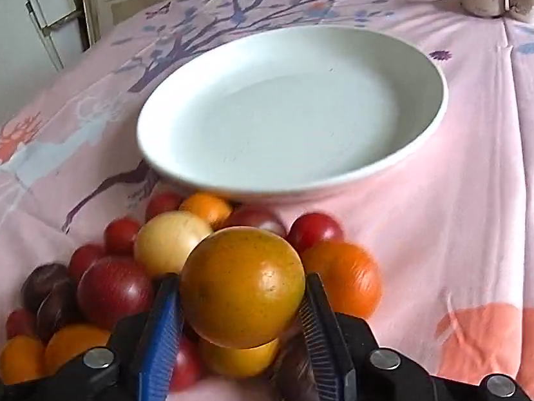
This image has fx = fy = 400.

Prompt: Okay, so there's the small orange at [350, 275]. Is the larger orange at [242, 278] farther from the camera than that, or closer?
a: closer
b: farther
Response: a

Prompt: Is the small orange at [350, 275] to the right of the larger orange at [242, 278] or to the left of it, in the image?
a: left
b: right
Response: b

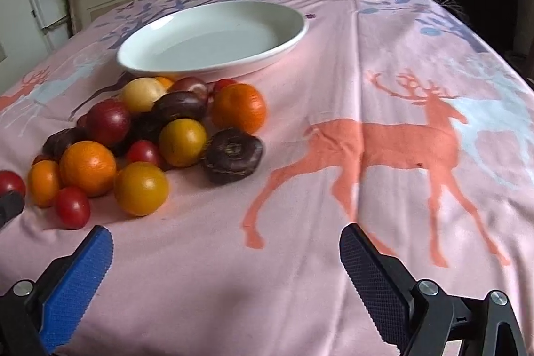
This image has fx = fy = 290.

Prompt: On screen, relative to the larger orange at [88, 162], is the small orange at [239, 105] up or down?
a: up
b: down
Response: a

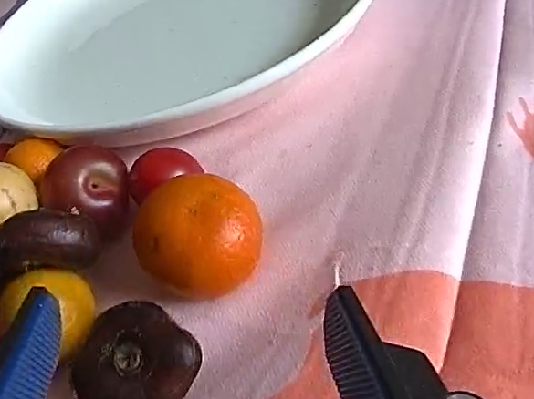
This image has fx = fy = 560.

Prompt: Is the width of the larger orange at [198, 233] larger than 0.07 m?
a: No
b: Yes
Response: a

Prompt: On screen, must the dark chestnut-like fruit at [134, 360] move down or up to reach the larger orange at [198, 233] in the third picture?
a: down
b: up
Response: b

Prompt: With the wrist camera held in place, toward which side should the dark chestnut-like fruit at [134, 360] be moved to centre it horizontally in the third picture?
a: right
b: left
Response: a

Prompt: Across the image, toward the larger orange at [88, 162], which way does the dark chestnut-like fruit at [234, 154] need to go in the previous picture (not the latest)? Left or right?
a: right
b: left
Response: b

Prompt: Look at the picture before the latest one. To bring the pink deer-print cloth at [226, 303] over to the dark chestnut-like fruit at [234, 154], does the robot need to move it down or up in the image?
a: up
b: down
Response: a

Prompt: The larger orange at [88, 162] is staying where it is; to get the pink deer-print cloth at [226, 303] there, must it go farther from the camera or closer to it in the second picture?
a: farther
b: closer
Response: a

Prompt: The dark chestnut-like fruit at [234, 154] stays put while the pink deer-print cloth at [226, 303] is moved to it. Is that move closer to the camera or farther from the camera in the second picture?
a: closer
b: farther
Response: b

